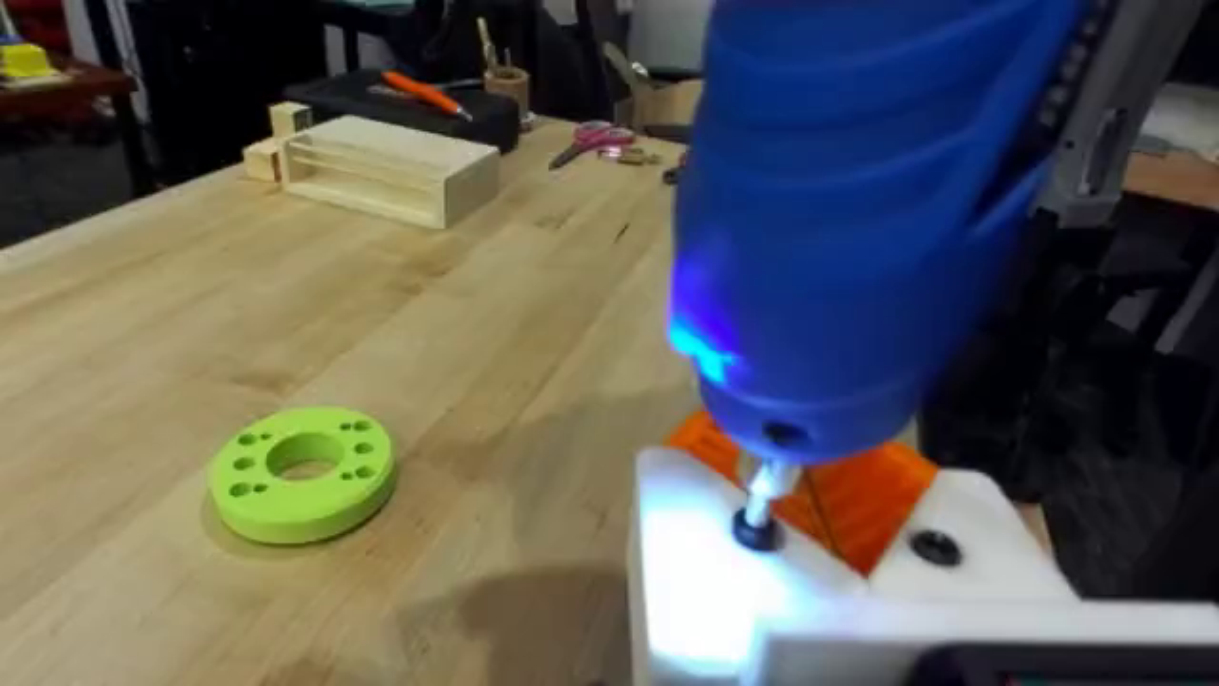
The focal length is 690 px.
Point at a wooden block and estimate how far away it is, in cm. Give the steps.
Pixel: (416, 178)
Opposite edges: (282, 148), (494, 194)
Apparent size = √((494 − 282)² + (194 − 148)²) = 217 px
Actual size ≈ 21.1 cm
Depth = focal length × actual size / apparent size = 690 × 21.1 / 217 = 67.1 cm
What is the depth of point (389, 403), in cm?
43.4
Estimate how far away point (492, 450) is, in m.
0.41
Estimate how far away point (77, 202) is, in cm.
254.8
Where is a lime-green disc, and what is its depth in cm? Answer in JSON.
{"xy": [301, 469], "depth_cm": 37.4}
